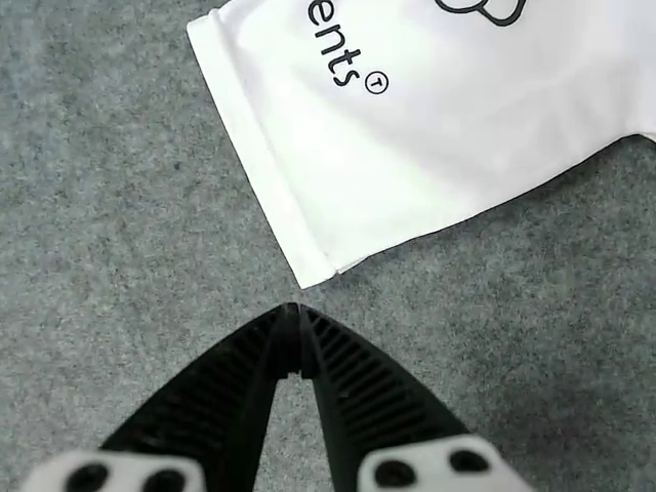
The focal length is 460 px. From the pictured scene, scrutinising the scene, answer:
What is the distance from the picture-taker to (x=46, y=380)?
263 mm

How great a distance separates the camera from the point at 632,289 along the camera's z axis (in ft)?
0.77

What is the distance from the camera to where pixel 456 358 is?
0.24 metres

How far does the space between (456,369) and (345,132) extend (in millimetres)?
136

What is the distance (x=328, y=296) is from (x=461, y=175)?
9.2 cm

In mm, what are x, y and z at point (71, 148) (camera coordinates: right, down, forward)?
(-129, -49, 248)

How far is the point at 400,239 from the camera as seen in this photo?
23.7 centimetres

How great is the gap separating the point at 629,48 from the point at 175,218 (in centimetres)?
24.3

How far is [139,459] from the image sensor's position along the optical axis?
2.92 inches

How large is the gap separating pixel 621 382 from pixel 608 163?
112 millimetres

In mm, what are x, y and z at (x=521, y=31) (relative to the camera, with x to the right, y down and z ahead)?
(100, -102, 229)

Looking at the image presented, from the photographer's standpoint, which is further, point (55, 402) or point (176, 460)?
point (55, 402)

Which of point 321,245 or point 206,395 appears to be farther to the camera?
point 321,245

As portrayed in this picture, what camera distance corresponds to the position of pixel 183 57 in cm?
24.1

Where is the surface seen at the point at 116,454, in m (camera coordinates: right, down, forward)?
(-0.032, 0.034, 0.076)

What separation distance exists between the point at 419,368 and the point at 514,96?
14.6cm

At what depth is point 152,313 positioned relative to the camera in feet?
0.84

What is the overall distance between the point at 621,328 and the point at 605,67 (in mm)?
130

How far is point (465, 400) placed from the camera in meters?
0.25

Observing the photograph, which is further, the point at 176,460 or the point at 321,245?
the point at 321,245

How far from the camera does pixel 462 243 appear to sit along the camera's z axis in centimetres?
24.0
